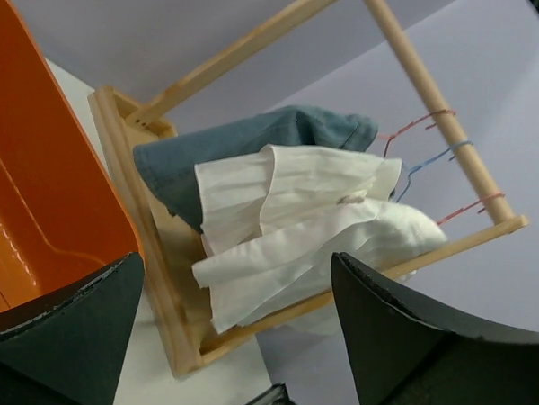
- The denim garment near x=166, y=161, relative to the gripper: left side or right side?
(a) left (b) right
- (a) left
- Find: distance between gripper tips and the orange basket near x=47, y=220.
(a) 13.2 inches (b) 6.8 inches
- (a) 13.2 inches
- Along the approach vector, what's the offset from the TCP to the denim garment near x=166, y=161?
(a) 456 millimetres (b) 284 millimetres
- (b) 284 millimetres
